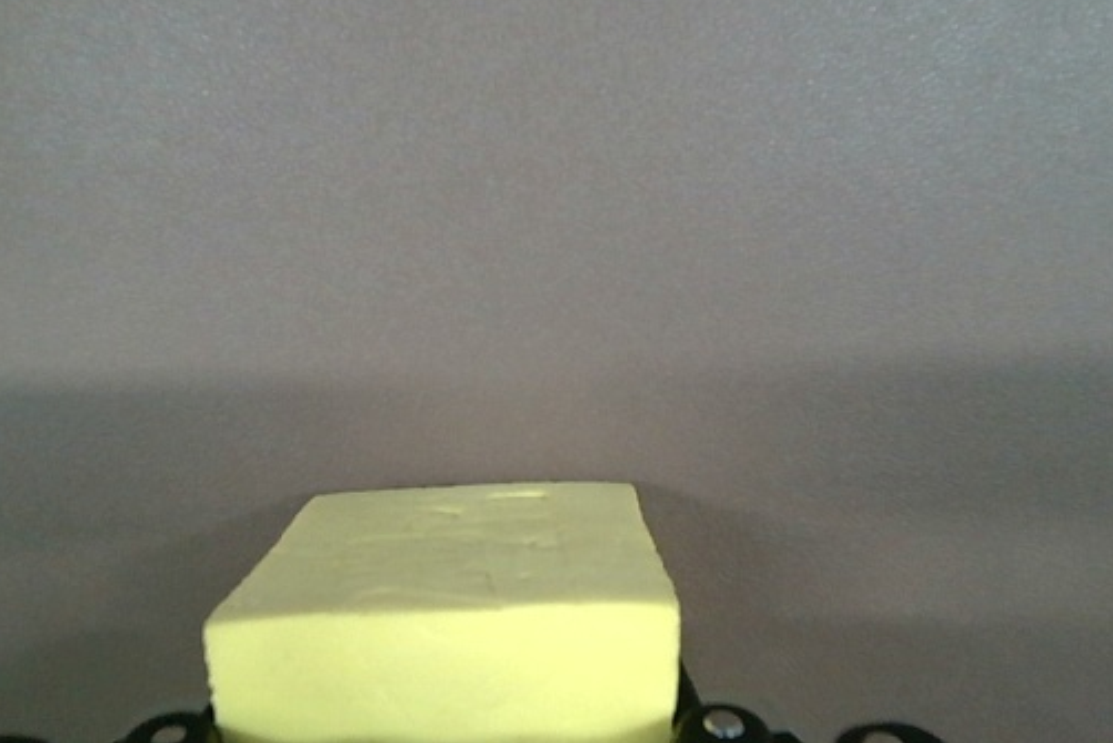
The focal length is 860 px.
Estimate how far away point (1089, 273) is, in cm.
16.6
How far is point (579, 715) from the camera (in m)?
0.110
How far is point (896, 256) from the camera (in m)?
0.167
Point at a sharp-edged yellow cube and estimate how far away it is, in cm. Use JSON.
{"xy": [444, 664], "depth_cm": 10.9}
